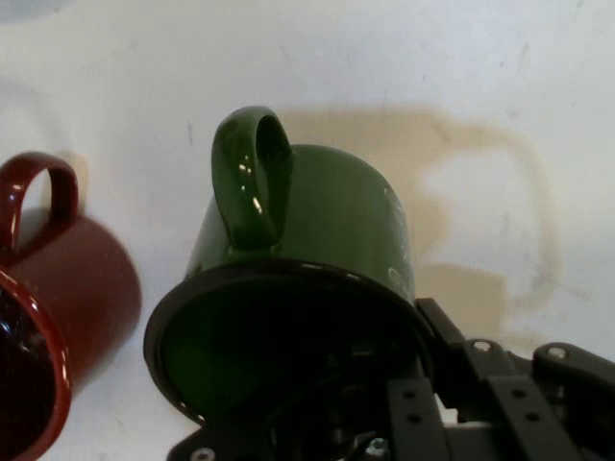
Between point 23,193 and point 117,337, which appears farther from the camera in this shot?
point 117,337

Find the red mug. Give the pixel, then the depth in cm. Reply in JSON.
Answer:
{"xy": [68, 297], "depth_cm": 23.3}

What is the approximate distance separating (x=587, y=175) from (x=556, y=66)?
0.168 ft

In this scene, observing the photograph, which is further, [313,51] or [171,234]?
[171,234]

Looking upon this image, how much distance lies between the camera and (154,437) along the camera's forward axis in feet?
1.057

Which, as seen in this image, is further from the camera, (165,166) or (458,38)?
(165,166)

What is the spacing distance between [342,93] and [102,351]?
158 mm

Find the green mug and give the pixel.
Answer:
[316,241]

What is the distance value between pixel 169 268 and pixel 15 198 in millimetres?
88

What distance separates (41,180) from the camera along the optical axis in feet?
0.944

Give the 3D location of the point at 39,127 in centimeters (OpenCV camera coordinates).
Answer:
(-13.2, -5.1, 28.8)

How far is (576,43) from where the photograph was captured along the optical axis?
0.255 metres

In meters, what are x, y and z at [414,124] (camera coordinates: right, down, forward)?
(0.049, -0.049, 0.269)

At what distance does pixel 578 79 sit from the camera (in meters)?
0.258

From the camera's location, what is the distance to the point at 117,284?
0.276 meters

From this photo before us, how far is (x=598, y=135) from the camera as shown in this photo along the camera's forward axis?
0.861ft

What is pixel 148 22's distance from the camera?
0.271 metres

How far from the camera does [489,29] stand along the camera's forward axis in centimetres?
25.7

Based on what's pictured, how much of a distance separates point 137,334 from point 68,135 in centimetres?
10.7
